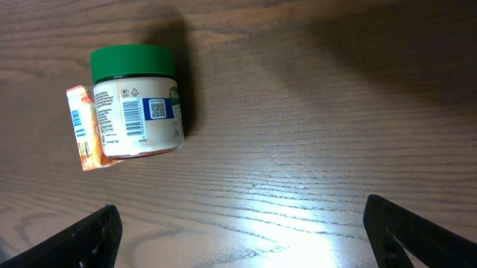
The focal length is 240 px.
Determine how far the end effector tips are from the barcode at pixel (131, 105). Measure in inches. Just the number.
4.9
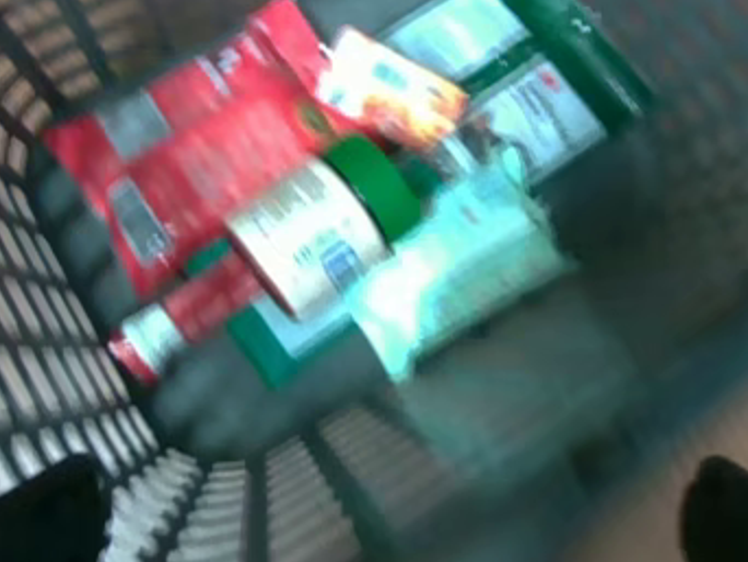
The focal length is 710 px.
Determine how far the end effector tips are from the barcode at pixel (145, 232). Measure in inches. Just the number.
12.1
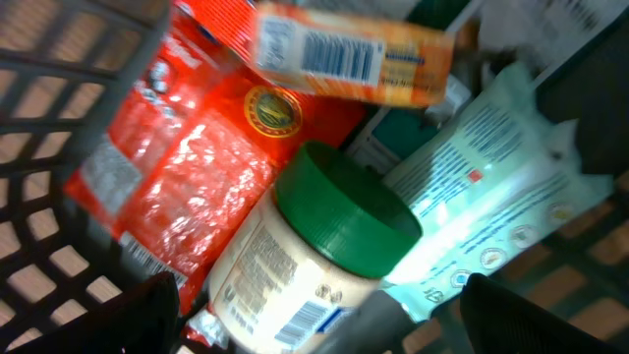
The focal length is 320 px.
Determine how far the end effector tips are from the container at pixel (328, 231). Measure in inches. Just the number.
1.0
